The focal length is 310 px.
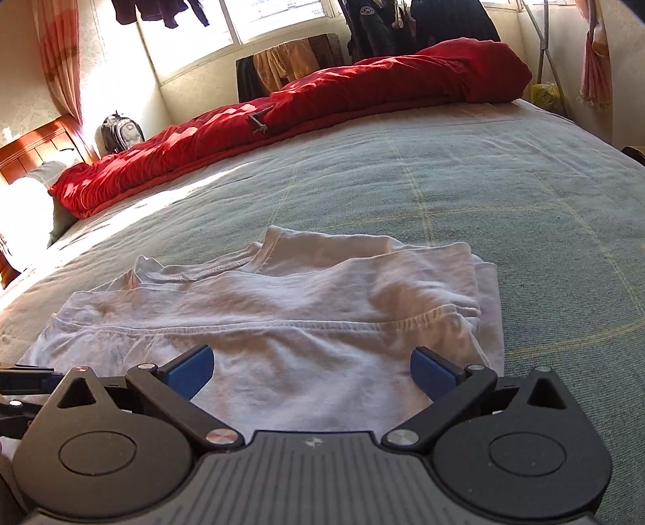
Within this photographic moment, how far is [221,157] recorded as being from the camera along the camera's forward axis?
765 millimetres

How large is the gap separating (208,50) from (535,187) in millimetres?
2620

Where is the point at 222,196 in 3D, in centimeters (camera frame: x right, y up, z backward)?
(-16.6, 11.1, -48.6)

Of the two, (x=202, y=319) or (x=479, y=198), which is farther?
(x=479, y=198)

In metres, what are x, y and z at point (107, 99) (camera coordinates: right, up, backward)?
(-1.469, 1.152, -1.501)

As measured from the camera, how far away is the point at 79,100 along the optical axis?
116.5 cm

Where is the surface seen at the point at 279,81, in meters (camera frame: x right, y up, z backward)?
(-0.242, 1.071, -1.575)

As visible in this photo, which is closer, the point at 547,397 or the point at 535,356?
the point at 547,397

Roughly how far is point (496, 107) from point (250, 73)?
59.60 inches

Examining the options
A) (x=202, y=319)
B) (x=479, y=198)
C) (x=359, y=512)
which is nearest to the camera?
(x=359, y=512)

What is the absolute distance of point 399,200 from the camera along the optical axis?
29.4 centimetres

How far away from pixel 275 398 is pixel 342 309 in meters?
0.063

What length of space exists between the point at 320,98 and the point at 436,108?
28.8 cm

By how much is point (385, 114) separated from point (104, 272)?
2.215 ft

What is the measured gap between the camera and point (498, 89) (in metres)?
0.593

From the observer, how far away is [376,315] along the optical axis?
0.555ft

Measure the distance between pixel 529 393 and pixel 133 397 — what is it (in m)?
0.112

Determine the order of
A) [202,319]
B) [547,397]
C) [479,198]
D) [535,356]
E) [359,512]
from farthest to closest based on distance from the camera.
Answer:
[479,198] > [202,319] > [535,356] > [547,397] > [359,512]

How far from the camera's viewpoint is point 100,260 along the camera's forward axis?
0.445m

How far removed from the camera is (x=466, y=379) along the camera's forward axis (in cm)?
7.8

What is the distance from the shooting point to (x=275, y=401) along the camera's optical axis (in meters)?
0.143

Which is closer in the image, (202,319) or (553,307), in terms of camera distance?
(553,307)

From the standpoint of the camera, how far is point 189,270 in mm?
295
